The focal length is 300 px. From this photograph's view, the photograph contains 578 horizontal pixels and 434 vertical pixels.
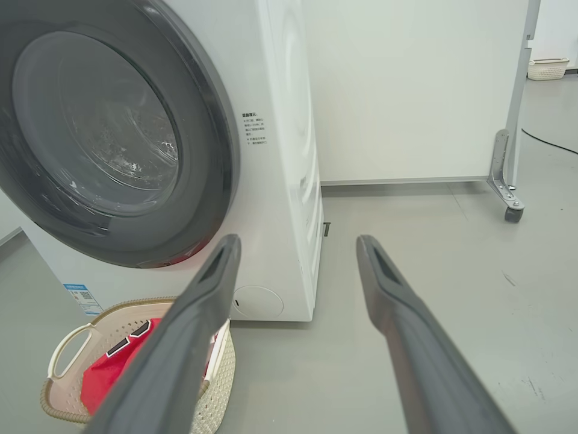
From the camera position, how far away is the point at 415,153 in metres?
0.953

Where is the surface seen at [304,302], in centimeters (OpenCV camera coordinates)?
(2.9, 16.8, 57.0)

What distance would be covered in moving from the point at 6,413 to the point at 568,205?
1508 millimetres

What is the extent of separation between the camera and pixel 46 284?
34.89 inches

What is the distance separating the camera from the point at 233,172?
0.418m

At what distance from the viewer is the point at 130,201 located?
0.535m

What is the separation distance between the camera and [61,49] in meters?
0.414

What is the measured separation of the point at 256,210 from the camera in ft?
1.564

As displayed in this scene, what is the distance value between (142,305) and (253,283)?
0.221m

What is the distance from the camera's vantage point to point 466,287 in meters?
0.653

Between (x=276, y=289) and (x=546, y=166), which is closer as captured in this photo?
(x=276, y=289)

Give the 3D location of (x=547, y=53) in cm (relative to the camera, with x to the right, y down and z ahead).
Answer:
(210.0, -133.2, 240.4)

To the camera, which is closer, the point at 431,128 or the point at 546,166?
the point at 431,128

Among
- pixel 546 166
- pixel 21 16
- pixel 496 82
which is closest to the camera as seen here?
pixel 21 16

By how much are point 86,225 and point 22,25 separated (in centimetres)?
29.8

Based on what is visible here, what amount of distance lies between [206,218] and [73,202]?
27.2 cm

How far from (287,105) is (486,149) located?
75.9 centimetres

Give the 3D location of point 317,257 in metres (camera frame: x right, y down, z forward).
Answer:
(0.071, 0.104, 0.748)

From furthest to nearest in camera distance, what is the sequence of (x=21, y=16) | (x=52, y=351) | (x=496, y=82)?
(x=496, y=82) → (x=52, y=351) → (x=21, y=16)

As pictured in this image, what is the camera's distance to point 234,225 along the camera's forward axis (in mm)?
497

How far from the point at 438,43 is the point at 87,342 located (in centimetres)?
106.3

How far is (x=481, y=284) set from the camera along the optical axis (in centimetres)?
65.4

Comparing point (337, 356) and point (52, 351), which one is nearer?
point (337, 356)
